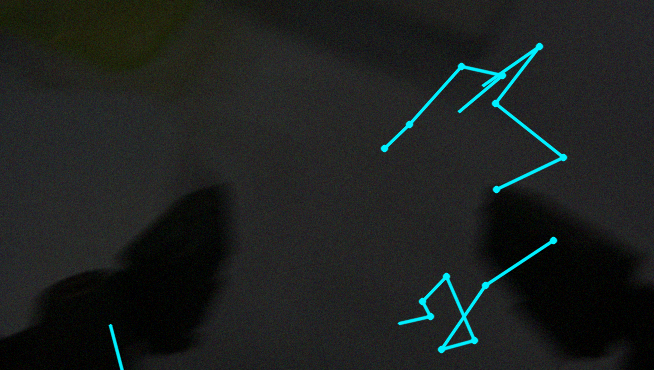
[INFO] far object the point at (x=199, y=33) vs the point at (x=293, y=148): The point at (x=199, y=33)
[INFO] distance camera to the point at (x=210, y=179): 18.6cm
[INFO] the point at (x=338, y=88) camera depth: 22.9cm
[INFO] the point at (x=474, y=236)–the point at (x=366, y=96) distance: 11.2cm
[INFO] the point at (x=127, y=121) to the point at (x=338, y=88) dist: 13.1cm
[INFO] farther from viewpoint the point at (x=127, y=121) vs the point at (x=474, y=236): The point at (x=474, y=236)
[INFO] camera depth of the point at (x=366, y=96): 22.6cm
